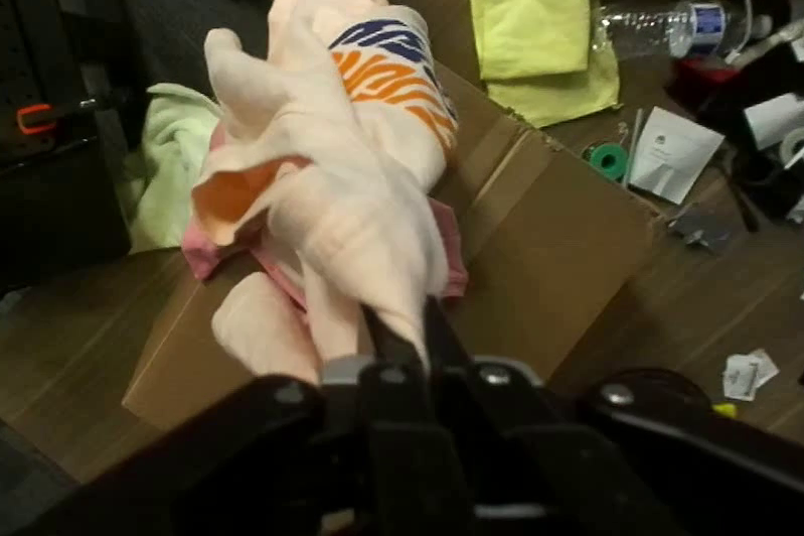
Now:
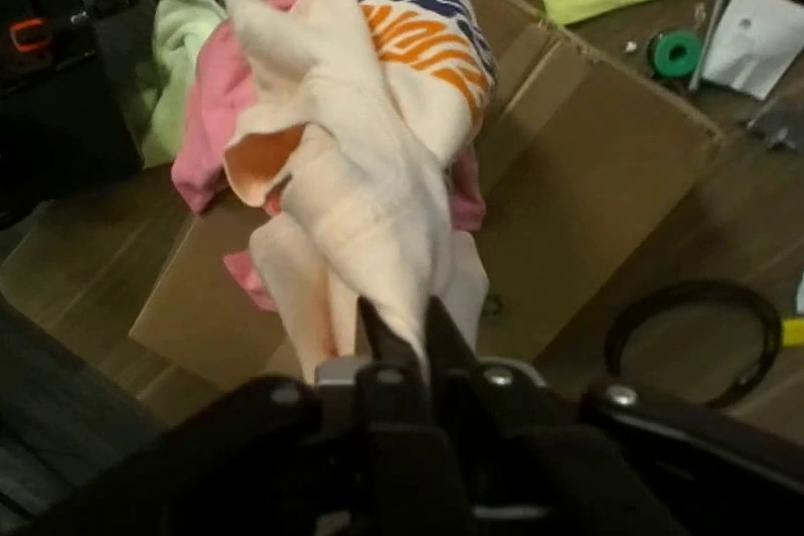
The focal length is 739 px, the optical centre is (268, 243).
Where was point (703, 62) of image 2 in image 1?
[630, 170]
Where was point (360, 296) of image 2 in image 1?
moved
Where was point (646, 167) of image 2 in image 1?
[602, 243]
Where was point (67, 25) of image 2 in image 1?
[75, 110]
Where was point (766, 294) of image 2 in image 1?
[697, 381]
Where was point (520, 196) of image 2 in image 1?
[496, 268]
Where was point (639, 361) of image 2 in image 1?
hidden
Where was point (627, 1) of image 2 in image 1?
[562, 118]
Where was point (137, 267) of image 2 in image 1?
[110, 356]
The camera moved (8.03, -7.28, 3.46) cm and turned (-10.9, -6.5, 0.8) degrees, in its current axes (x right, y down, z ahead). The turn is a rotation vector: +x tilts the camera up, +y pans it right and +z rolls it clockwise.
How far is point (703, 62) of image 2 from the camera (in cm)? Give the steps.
Same point in image 1: (630, 170)
Lens distortion: small
With the camera's turn undone = (630, 170) rotated by (10.9, 6.5, -0.8) degrees = (756, 7)
Parallax in y = 7 − 62 = -55 px
Pixels from centre = 7 − 243 = -236 px
Depth = (focal length × move down − pixels from centre × move ahead) ÷ parallax = (739 × (-7.28) − (-236) × 3.46) ÷ (-55) = (-5379.92 − (-816.56)) ÷ (-55) = -4563.36 ÷ (-55) = 83.0 cm
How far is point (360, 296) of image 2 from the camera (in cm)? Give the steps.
Same point in image 1: it moved, so can't triangulate
Estimated depth ≈ 14.6 cm
